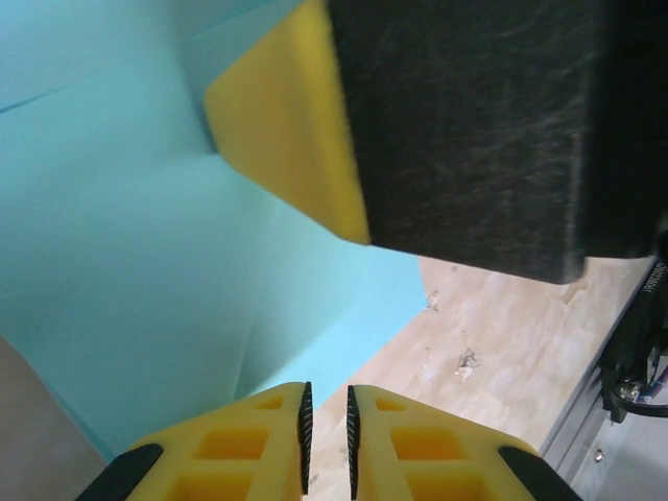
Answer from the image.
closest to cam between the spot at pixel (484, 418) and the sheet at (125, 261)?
sheet at (125, 261)
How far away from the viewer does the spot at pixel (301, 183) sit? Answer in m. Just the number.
0.066
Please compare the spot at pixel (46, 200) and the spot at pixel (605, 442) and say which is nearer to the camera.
spot at pixel (46, 200)
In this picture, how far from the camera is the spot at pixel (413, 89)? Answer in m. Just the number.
0.051
